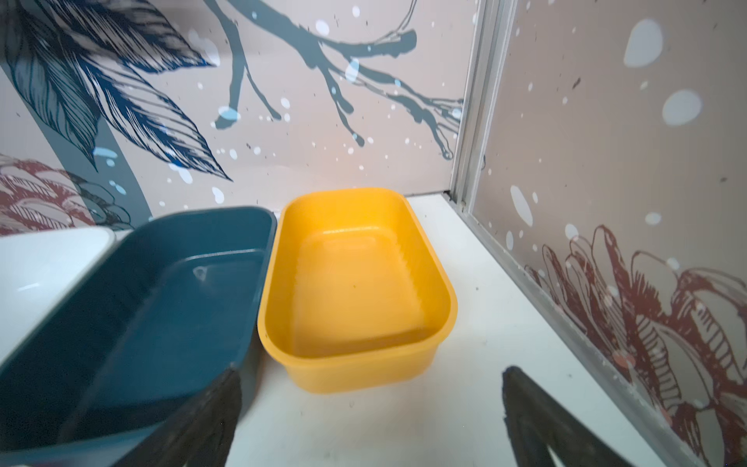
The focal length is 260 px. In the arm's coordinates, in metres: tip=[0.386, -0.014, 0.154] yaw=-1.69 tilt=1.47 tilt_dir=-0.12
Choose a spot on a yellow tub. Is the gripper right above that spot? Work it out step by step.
Yellow tub: pixel (359, 305)
Spot straight below the gripper: below the image
Error right in the image ≈ -0.012 m
Error up in the image ≈ 0.154 m
Image right, in the arm's axes = (cos(yaw), sin(yaw)) = (cos(-1.69), sin(-1.69)) = (-0.119, -0.993)
Image up, in the arm's axes = (-sin(yaw), cos(yaw)) = (0.993, -0.119)
Move = error right × image right + error up × image up = -0.012 × (-0.119, -0.993) + 0.154 × (0.993, -0.119) = (0.154, -0.006) m
Target = tip + move = (0.386, -0.014) + (0.154, -0.006) = (0.540, -0.020) m
Length of the move = √(0.154² + (-0.006)²) = 0.154 m
Lined up (within 0.02 m)? 0.154 ≥ 0.02, so no
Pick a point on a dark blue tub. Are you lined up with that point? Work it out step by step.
Dark blue tub: pixel (154, 323)
Spot straight below the gripper: below the image
Error right in the image ≈ -0.225 m
Error up in the image ≈ 0.129 m
Image right, in the arm's axes = (cos(yaw), sin(yaw)) = (cos(-1.69), sin(-1.69)) = (-0.119, -0.993)
Image up, in the arm's axes = (-sin(yaw), cos(yaw)) = (0.993, -0.119)
Move = error right × image right + error up × image up = -0.225 × (-0.119, -0.993) + 0.129 × (0.993, -0.119) = (0.155, 0.208) m
Target = tip + move = (0.386, -0.014) + (0.155, 0.208) = (0.541, 0.194) m
Length of the move = √(0.155² + 0.208²) = 0.259 m
Lined up (within 0.02 m)? 0.259 ≥ 0.02, so no
